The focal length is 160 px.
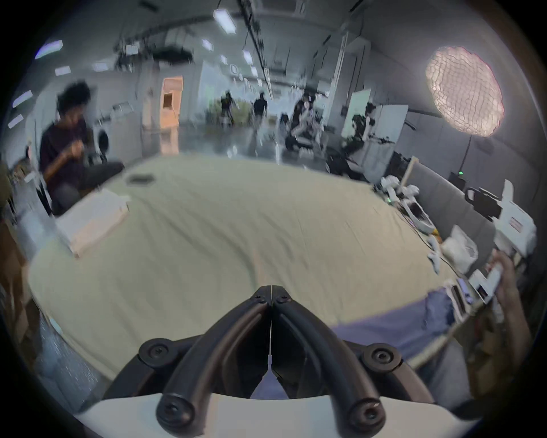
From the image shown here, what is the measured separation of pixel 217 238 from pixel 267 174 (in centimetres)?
51.1

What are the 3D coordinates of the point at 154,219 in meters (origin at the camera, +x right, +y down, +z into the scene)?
(-0.340, 0.000, 0.381)

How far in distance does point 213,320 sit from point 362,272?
38.5 centimetres

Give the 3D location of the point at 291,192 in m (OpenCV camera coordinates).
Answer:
(0.076, -0.116, 0.685)

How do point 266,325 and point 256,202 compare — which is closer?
point 266,325

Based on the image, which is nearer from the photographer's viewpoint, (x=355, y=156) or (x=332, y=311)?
(x=332, y=311)

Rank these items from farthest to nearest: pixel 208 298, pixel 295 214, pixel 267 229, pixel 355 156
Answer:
pixel 355 156 > pixel 295 214 > pixel 267 229 > pixel 208 298

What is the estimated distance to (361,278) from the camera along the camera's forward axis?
371mm

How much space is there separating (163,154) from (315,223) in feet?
3.32

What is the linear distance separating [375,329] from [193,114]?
7.21 meters

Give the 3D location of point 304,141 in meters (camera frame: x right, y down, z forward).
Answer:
(0.765, -1.914, 3.641)

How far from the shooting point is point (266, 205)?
1.841 feet

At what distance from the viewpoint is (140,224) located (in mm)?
353

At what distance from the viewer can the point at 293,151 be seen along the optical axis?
375.9 cm

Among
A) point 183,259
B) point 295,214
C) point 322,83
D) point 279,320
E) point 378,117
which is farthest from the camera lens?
point 322,83

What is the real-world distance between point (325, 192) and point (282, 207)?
0.32m

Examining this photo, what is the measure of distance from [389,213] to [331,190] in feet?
1.25

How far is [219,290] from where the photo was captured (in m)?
0.28

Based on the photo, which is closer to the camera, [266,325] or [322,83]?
[266,325]

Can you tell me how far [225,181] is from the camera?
648mm

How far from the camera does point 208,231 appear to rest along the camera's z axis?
0.40 metres

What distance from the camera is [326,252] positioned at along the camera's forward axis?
0.43 meters

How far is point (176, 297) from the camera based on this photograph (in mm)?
240
